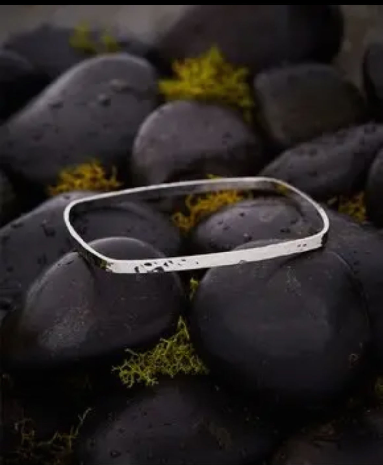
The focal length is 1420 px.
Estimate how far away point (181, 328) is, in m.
0.35
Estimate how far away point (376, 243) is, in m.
0.37
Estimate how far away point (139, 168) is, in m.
0.43
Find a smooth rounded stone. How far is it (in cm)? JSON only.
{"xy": [257, 34], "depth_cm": 47.7}
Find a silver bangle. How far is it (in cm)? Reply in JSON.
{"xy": [207, 257], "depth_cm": 34.6}
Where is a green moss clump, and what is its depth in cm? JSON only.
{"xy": [210, 83], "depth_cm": 45.0}
